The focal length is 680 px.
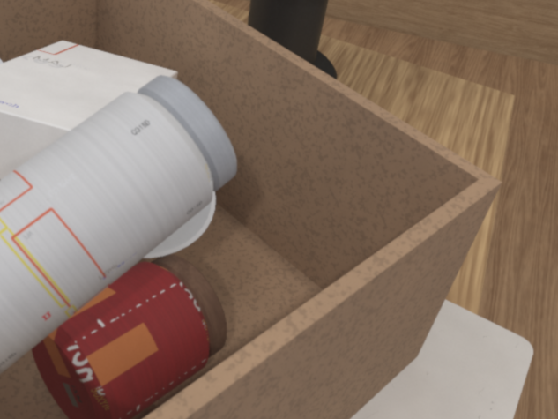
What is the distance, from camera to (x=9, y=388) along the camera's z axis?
43.0cm

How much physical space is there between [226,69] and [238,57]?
18 mm

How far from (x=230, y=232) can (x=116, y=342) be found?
0.206 meters

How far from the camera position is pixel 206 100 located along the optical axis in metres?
0.546

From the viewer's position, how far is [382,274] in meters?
0.326

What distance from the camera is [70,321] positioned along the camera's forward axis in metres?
0.379

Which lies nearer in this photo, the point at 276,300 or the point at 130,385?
the point at 130,385

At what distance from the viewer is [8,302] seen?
0.270 metres

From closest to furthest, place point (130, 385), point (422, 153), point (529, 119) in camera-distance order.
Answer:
point (130, 385) < point (422, 153) < point (529, 119)

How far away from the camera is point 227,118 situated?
53.6 centimetres

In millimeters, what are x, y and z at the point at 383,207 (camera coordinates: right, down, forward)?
(70, -1, 456)

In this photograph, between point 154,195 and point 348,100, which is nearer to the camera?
point 154,195

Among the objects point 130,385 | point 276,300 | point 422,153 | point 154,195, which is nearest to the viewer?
point 154,195

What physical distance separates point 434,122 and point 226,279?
1.158 feet

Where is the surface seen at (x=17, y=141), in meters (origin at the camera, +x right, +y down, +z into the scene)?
(-0.143, -0.037, 0.369)

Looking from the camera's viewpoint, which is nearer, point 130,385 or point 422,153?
point 130,385

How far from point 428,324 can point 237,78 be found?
8.93 inches

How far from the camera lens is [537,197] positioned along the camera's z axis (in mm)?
2175

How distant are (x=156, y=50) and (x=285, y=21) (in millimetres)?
153

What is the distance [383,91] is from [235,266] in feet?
1.155

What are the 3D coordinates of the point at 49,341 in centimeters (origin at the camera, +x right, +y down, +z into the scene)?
(-12.9, 7.4, 38.0)

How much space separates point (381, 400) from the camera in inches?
18.57

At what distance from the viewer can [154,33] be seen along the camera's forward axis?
56.0 cm
